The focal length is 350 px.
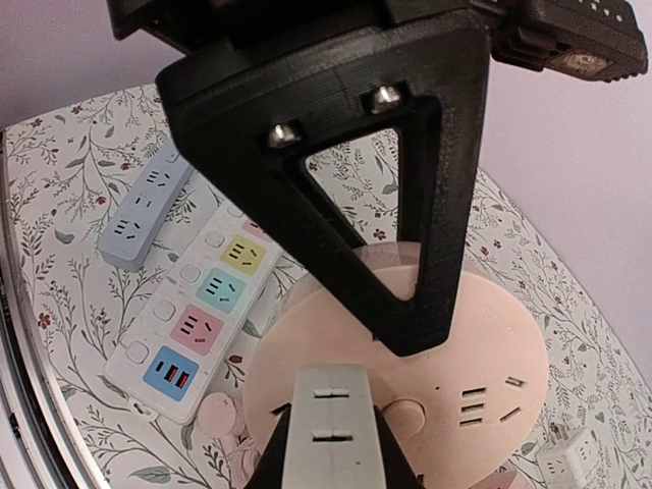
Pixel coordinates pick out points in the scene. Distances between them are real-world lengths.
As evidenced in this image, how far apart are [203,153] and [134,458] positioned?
0.266 meters

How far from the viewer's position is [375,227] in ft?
1.403

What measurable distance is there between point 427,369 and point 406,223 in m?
0.048

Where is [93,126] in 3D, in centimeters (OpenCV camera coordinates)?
(-31.3, -15.5, 37.4)

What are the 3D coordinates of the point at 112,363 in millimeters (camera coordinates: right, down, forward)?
(-162, 91, 217)

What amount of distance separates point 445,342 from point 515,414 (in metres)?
0.043

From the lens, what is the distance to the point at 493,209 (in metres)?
0.548

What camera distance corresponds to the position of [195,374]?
0.778 ft

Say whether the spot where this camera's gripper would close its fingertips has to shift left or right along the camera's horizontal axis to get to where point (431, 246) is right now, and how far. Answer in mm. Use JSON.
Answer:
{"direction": "right", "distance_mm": 22}

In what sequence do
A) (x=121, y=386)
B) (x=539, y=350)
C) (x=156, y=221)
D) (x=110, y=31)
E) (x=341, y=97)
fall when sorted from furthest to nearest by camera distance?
(x=110, y=31) → (x=156, y=221) → (x=121, y=386) → (x=539, y=350) → (x=341, y=97)

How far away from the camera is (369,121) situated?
65 mm

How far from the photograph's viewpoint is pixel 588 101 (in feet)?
1.357

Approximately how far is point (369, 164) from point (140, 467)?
46.0cm

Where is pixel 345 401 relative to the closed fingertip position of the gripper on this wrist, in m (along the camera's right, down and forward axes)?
(0.003, -0.013, -0.014)

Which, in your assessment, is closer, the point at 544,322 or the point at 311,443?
the point at 311,443

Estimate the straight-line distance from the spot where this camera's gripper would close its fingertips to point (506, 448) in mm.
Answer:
67

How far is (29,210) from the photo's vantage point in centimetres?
28.1

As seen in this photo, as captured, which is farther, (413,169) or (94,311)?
(94,311)

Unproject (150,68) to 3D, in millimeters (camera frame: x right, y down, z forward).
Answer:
(-297, -291, 480)

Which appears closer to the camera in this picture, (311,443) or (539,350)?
(311,443)

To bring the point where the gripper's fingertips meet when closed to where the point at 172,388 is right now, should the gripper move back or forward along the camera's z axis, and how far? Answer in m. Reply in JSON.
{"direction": "forward", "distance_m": 0.132}

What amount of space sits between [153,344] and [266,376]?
18.8 cm

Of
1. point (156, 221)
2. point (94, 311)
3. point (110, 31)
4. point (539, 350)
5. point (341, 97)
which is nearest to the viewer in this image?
point (341, 97)

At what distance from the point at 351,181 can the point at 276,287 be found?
196 millimetres

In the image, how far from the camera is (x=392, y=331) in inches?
3.30

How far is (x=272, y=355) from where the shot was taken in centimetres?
9.3

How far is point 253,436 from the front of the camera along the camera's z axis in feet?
0.332
